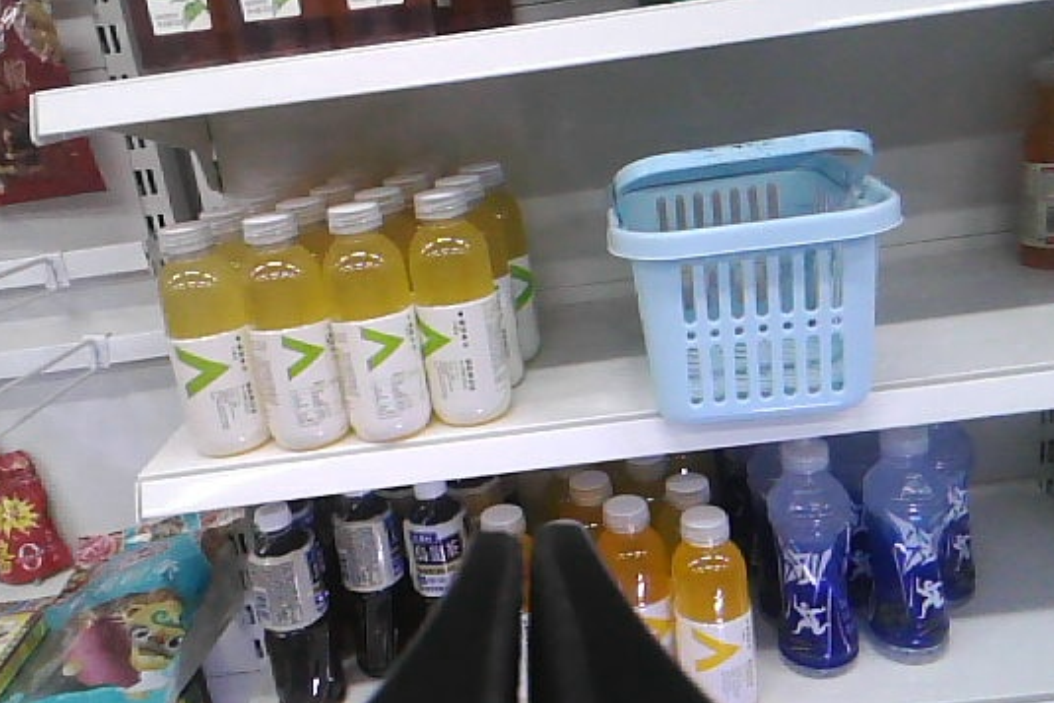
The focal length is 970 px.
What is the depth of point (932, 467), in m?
0.849
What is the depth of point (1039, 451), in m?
1.131
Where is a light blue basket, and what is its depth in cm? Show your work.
Pixel: (747, 239)
Edges: (743, 145), (781, 414)
Apparent size = sqrt((781 - 743)^2 + (414 - 145)^2) = 272 px
Real size: about 19.3 cm
Depth = focal length * real size / apparent size = 970 * 19.3 / 272 = 68.8 cm
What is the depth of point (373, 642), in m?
0.957
